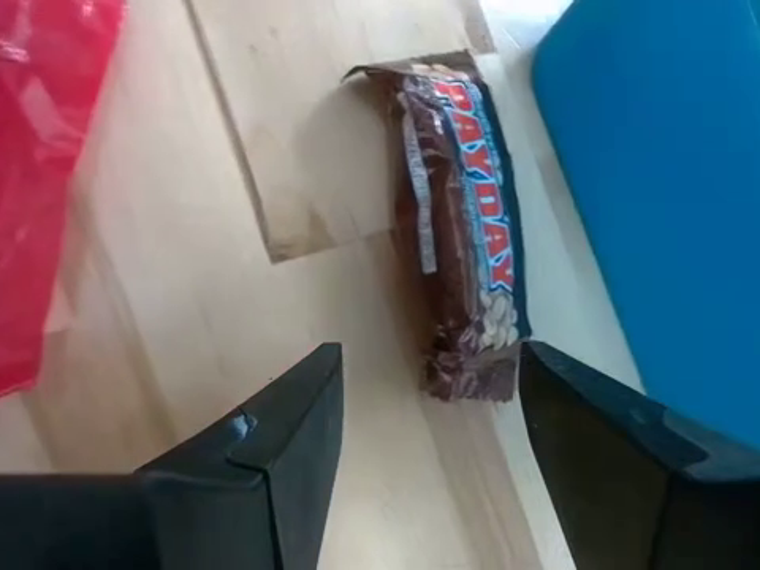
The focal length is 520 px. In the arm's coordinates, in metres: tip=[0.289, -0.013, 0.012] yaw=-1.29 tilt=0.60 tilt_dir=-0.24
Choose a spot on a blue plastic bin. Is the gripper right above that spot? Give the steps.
Blue plastic bin: pixel (686, 206)
Spot straight below the gripper: (404, 368)
Gap right in the image ~ 0.061 m
Gap up in the image ~ 0.040 m
Image right, in the arm's axes = (cos(yaw), sin(yaw)) = (cos(-1.29), sin(-1.29)) = (0.277, -0.961)
Image up, in the arm's axes = (-sin(yaw), cos(yaw)) = (0.961, 0.277)
Move = gap right * image right + gap up * image up = 0.061 * (0.277, -0.961) + 0.040 * (0.961, 0.277) = (0.055, -0.048) m
New position = tip + move = (0.289, -0.013) + (0.055, -0.048) = (0.344, -0.061) m
Length of the move = sqrt(0.055**2 + (-0.048)**2) = 0.073 m
Lined up (within 0.02 m)? 0.073 >= 0.02, so no
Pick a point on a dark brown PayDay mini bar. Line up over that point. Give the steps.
Dark brown PayDay mini bar: pixel (464, 238)
Spot straight below the gripper: (404, 368)
Gap right in the image ~ 0.009 m
Gap up in the image ~ 0.031 m
Image right, in the arm's axes = (cos(yaw), sin(yaw)) = (cos(-1.29), sin(-1.29)) = (0.277, -0.961)
Image up, in the arm's axes = (-sin(yaw), cos(yaw)) = (0.961, 0.277)
Move = gap right * image right + gap up * image up = 0.009 * (0.277, -0.961) + 0.031 * (0.961, 0.277) = (0.032, 0.000) m
New position = tip + move = (0.289, -0.013) + (0.032, 0.000) = (0.321, -0.013) m
Length of the move = sqrt(0.032**2 + 0.000**2) = 0.032 m
Lined up before the move (within 0.02 m)? 0.032 >= 0.02, so no
